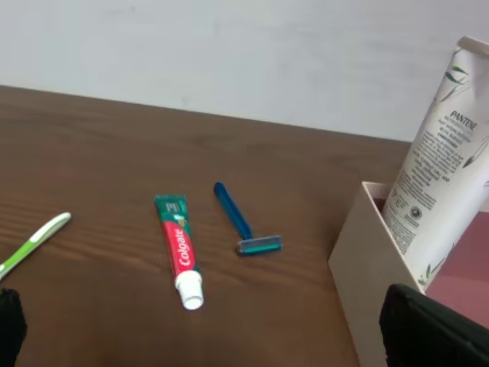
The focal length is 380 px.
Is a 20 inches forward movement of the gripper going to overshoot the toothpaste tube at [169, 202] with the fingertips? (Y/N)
Y
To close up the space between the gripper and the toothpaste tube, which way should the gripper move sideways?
Left
